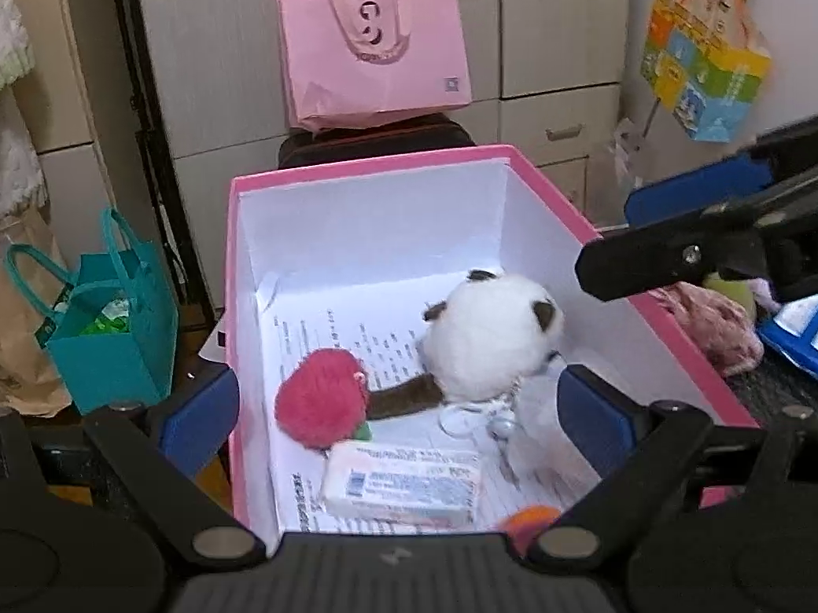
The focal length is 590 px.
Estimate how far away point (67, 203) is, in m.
1.152
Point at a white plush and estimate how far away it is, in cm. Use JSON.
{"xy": [487, 341], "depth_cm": 32.7}
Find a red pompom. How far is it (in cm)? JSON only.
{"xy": [321, 401], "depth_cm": 30.9}
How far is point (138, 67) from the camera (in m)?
1.043
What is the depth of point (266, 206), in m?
0.404
